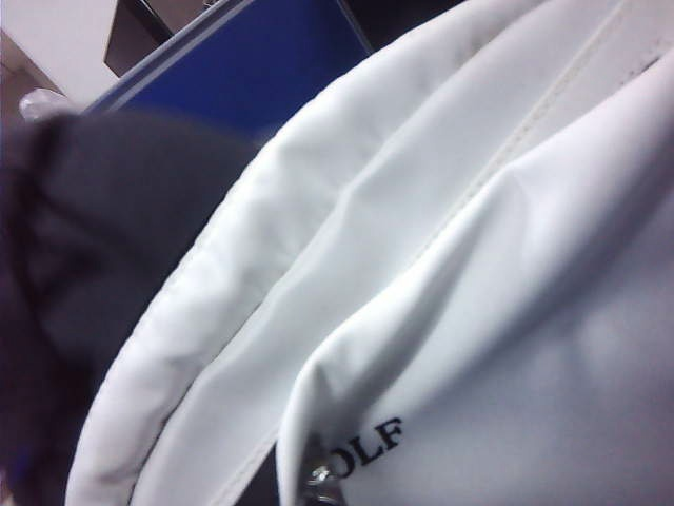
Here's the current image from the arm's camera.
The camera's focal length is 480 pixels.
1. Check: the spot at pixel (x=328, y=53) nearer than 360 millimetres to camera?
nope
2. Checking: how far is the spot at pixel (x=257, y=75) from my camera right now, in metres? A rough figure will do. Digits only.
0.56
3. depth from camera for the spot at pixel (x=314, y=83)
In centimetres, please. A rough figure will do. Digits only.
59
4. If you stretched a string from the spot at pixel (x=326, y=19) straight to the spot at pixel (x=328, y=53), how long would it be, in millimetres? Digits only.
37
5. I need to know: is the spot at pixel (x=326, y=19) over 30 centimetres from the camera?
yep
